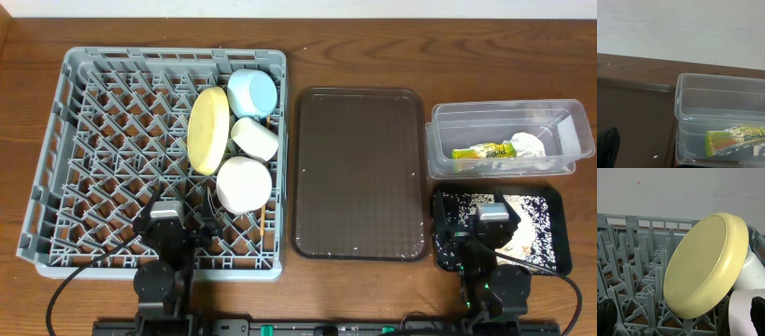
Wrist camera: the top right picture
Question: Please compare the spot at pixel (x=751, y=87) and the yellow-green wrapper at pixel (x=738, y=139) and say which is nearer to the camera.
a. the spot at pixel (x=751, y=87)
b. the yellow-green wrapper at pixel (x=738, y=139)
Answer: b. the yellow-green wrapper at pixel (x=738, y=139)

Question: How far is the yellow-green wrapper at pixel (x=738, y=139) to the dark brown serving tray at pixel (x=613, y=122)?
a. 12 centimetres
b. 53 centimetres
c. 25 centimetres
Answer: c. 25 centimetres

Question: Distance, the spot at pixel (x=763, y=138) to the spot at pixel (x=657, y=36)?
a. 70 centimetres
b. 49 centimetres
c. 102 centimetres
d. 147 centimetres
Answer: b. 49 centimetres

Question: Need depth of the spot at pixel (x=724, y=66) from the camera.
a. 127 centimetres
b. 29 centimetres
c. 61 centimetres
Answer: c. 61 centimetres

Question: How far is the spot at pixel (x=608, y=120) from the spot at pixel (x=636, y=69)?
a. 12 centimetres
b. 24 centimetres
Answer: b. 24 centimetres

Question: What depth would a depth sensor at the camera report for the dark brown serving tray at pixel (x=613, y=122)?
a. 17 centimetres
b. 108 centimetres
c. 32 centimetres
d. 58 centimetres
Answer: c. 32 centimetres

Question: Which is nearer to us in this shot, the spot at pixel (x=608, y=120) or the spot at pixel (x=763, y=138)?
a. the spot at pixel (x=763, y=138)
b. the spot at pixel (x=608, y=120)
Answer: a. the spot at pixel (x=763, y=138)

